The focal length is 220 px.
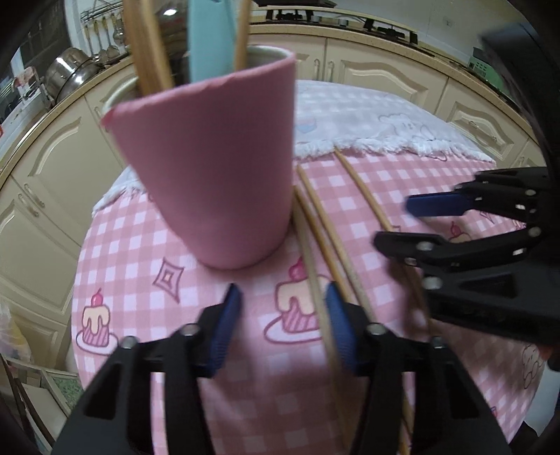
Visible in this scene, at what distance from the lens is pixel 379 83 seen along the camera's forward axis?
51.8 centimetres

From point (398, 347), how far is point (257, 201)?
81mm

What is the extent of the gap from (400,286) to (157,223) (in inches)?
7.20

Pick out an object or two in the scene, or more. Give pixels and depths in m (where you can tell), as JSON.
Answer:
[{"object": "light-blue flat plastic utensil", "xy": [210, 39]}, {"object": "pink checked cake-print tablecloth", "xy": [147, 308], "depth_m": 0.115}]

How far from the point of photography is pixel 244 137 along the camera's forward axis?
60mm

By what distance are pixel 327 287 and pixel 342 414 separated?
77mm

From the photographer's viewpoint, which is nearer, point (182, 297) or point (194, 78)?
point (194, 78)

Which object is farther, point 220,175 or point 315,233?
point 315,233

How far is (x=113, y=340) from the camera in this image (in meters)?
0.101

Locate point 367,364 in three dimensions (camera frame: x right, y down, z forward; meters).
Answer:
(0.031, 0.047, 0.063)

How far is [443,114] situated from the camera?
0.481 metres

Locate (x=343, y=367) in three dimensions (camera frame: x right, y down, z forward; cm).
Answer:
(3.4, 7.4, 10.0)

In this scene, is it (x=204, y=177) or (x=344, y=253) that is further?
(x=344, y=253)

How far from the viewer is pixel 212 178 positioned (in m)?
0.068

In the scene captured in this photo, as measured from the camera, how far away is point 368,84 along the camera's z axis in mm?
538

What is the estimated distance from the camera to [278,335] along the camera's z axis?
0.364ft

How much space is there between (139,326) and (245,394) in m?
0.080

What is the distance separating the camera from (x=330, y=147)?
18.4 centimetres
